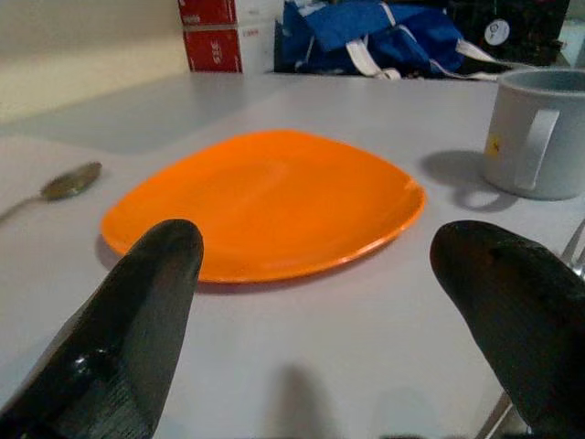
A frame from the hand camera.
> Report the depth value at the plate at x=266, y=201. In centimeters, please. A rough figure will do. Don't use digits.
Twenty-nine centimetres.
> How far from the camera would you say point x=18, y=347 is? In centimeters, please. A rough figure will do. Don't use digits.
Eighteen centimetres.
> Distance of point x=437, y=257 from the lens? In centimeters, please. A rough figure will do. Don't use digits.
Ten centimetres.
